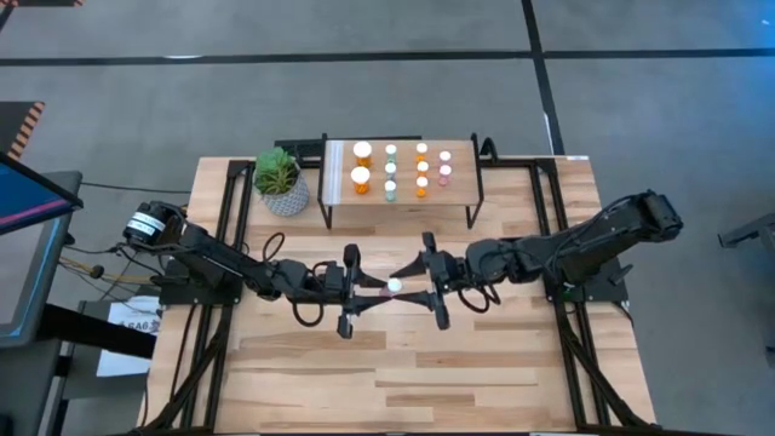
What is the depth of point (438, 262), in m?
0.659
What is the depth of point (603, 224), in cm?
65.9
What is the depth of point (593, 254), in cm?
84.0
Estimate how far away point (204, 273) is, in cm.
86.9
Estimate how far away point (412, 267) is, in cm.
73.7
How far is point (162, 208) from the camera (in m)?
0.695
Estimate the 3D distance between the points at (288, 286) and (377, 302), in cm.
17.9
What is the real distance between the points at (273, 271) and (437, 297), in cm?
30.7
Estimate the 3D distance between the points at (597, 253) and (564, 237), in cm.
21.0
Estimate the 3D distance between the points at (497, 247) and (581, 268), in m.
0.368
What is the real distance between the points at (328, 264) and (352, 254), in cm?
7.4
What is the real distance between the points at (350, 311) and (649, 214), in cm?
57.3
